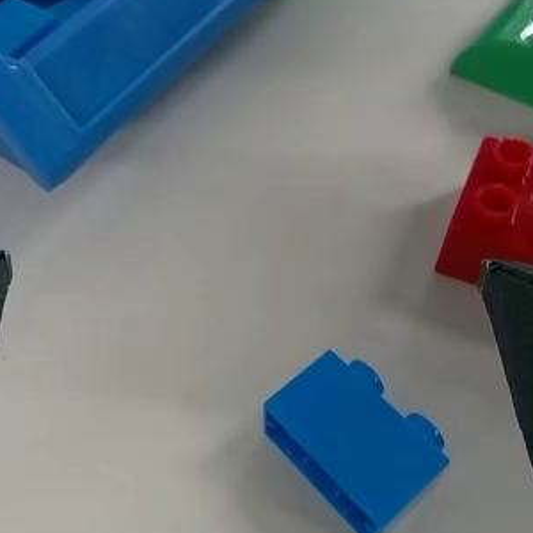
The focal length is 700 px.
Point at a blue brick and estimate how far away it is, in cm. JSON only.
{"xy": [356, 443], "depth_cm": 13.1}
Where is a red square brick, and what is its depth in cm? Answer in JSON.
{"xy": [532, 212], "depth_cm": 15.8}
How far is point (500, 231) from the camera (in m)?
0.16
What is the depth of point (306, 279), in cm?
16.9
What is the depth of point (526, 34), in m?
0.20
